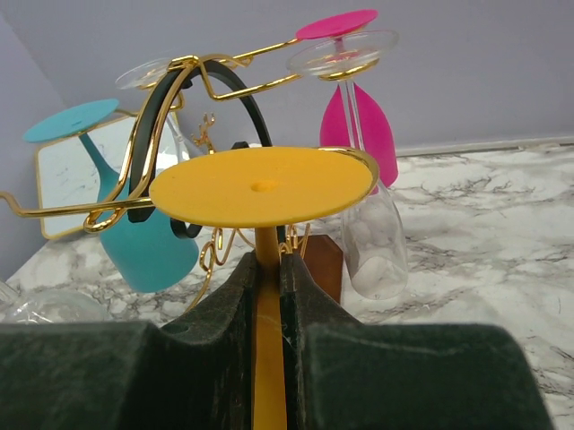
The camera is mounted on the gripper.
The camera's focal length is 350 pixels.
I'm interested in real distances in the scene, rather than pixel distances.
| spatial distance point column 411, row 35 to point column 560, row 47 | 198 mm |
| 3D distance between point column 446, row 200 and point column 181, row 345 | 514 mm |
| estimated depth of point column 181, row 345 | 42 mm |
| point column 446, row 200 range from camera | 497 mm |
| point-to-point distance point column 446, row 143–point column 62, row 224 | 712 mm |
| point column 48, row 133/point column 446, row 143 farther from lens | point column 446, row 143 |
